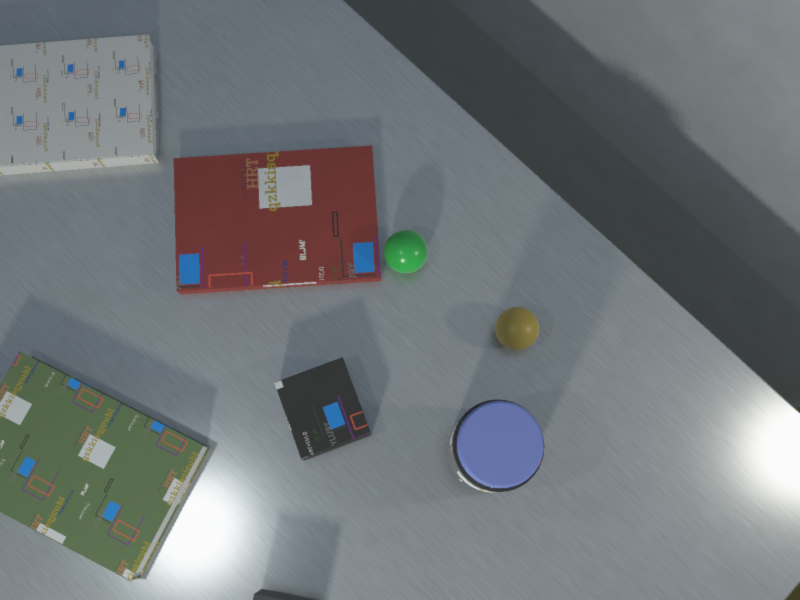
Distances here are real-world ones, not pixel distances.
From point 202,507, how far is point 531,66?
0.71 metres

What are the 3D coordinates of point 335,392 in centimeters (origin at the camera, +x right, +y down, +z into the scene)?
(-6.2, 8.8, 91.3)

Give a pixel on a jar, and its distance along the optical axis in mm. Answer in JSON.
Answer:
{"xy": [496, 447], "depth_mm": 823}

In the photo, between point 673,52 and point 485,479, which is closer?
point 485,479

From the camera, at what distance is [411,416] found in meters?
0.94

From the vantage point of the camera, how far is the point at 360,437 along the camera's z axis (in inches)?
36.03

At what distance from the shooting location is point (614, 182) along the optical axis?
134.0 cm

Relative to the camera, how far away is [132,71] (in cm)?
99.2

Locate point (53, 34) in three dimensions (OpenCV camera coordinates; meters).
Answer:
(-0.372, -0.285, 1.026)

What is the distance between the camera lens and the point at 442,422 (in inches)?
37.09

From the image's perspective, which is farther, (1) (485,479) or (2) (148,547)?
(2) (148,547)

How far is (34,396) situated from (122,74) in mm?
341

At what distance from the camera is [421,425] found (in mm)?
941

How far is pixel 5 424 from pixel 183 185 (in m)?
0.29

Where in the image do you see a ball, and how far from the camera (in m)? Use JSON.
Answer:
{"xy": [517, 328], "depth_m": 0.919}

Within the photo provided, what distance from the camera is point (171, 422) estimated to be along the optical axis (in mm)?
942

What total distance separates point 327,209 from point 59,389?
31.3cm

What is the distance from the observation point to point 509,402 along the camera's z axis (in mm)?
832

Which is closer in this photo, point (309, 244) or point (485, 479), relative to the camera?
point (485, 479)
